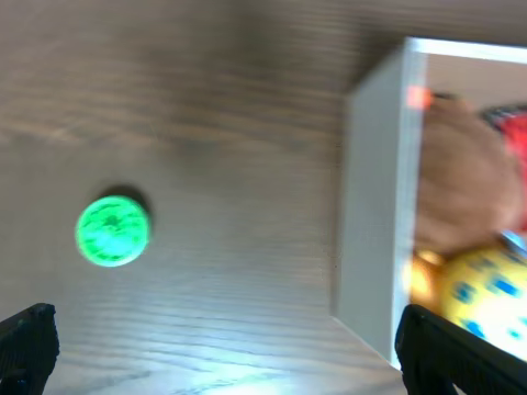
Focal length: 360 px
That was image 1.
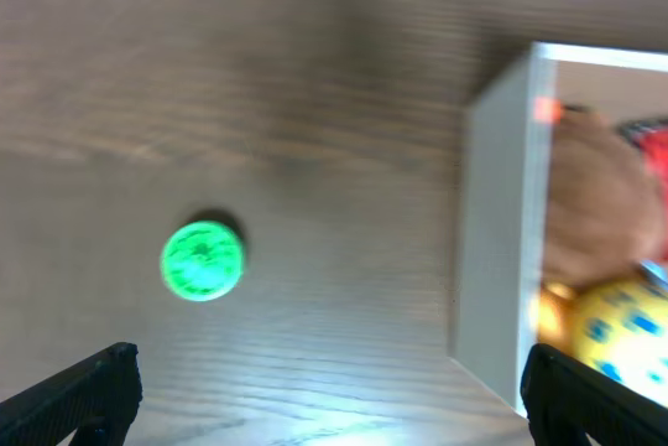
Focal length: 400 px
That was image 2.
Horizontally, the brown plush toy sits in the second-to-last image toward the right.
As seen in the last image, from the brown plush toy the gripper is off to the left.
